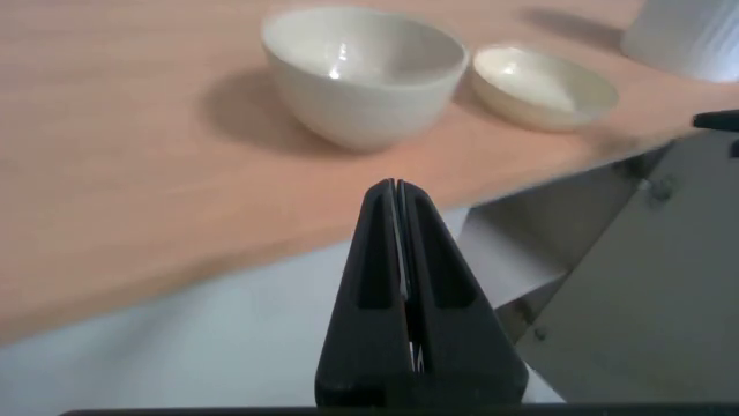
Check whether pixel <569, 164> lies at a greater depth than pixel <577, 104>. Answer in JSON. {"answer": false}
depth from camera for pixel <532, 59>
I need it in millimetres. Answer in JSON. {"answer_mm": 445}
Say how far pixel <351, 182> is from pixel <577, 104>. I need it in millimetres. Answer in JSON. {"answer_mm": 294}
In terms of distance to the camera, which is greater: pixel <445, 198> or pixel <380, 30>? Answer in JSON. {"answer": "pixel <380, 30>"}
